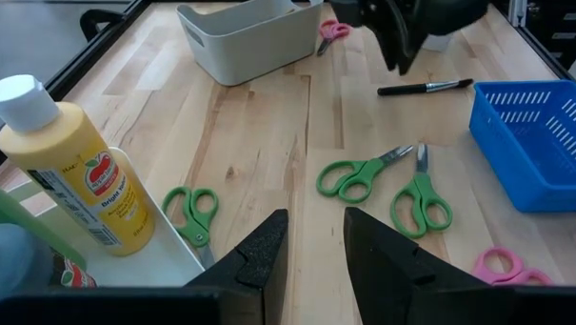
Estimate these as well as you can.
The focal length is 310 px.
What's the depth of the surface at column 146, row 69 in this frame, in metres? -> 0.496 metres
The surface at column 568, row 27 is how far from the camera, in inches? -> 24.9 inches
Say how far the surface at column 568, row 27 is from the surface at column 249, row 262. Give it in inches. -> 34.1 inches
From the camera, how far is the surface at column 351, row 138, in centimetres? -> 37.5 centimetres
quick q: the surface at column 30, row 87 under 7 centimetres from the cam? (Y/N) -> N
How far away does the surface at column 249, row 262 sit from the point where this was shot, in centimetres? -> 6.7 centimetres
